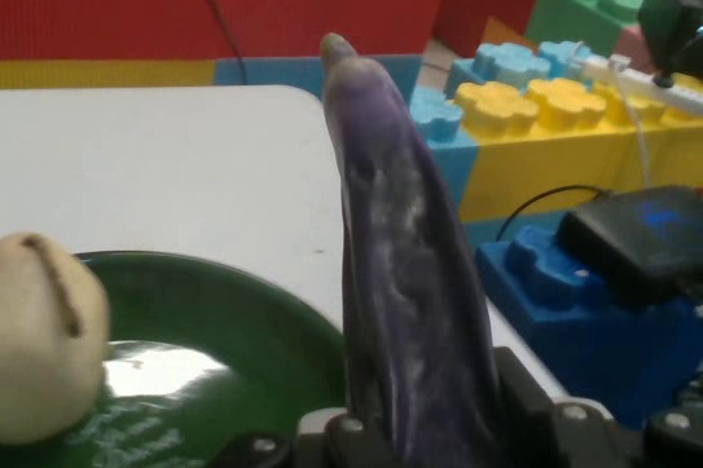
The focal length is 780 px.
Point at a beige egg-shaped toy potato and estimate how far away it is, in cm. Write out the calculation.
Pixel: (20, 344)
Endpoints: (7, 444), (34, 234)
Size in the image = √((34 − 7)² + (444 − 234)²) = 212 px
Actual size ≈ 8.9 cm
Depth = focal length × actual size ÷ size in the image = 780 × 8.9 ÷ 212 = 32.7 cm
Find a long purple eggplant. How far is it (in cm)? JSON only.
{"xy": [416, 325], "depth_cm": 16.6}
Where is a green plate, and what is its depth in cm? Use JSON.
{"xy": [220, 354], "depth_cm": 39.8}
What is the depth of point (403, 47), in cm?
101.9
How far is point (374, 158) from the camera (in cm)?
18.0
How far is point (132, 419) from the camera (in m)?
0.361
